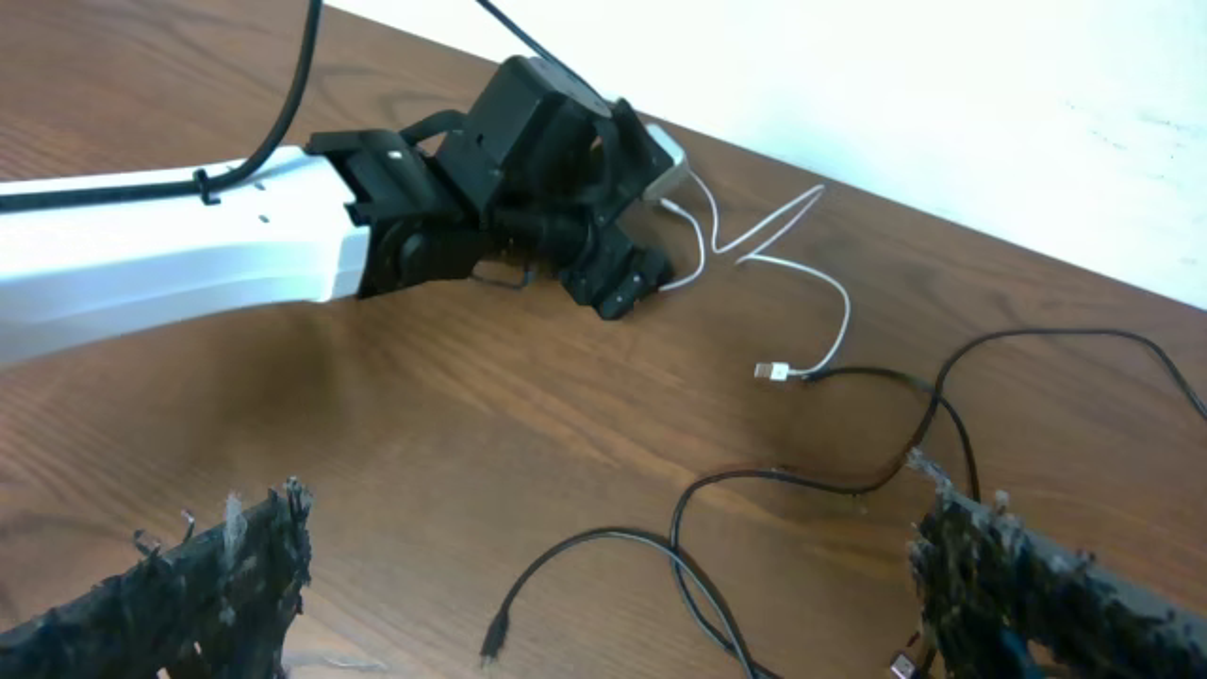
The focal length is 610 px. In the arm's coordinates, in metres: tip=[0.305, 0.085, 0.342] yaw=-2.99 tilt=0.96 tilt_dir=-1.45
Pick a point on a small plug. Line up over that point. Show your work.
Small plug: at (768, 370)
Spot straight below the gripper: (572, 663)
Gap right in the image: about 0.154 m
Gap up in the image: about 0.215 m
Image right, in the arm's axes = (cos(yaw), sin(yaw)) = (cos(-2.99), sin(-2.99)) = (-0.989, -0.151)
Image up, in the arm's axes = (-sin(yaw), cos(yaw)) = (0.151, -0.989)
Move = gap right * image right + gap up * image up = 0.154 * (-0.989, -0.151) + 0.215 * (0.151, -0.989) = (-0.120, -0.236) m
Target = tip + move = (0.305, 0.085) + (-0.120, -0.236) = (0.185, -0.151) m
Length of the move = sqrt((-0.120)^2 + (-0.236)^2) = 0.265 m
Lined up to begin with (within 0.02 m)? 0.265 >= 0.02, so no
